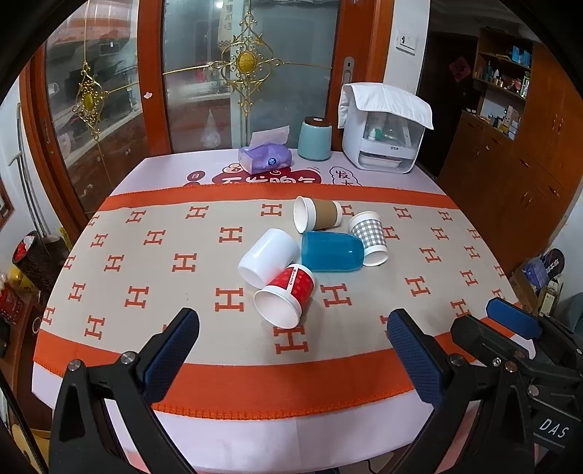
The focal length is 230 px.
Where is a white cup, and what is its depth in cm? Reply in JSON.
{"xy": [268, 257], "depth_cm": 34.2}
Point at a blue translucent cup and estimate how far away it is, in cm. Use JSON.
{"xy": [332, 252], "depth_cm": 36.2}
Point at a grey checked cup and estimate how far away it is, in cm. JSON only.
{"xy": [368, 238], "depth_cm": 38.5}
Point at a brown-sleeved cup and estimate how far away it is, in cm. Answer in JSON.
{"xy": [318, 214], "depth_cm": 42.2}
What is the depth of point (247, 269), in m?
0.331
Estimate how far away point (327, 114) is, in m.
0.716
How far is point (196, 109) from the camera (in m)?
0.650
